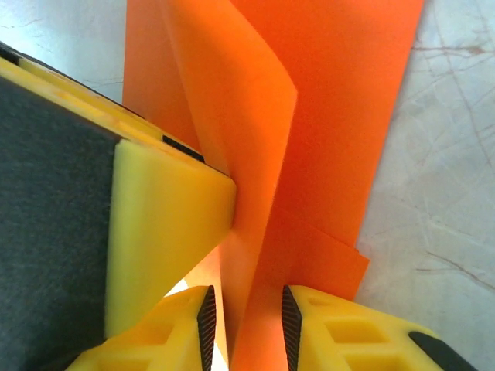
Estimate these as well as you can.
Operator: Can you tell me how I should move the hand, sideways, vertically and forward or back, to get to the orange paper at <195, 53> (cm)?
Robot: left by 1.5 / up by 6.9 / forward by 2.2
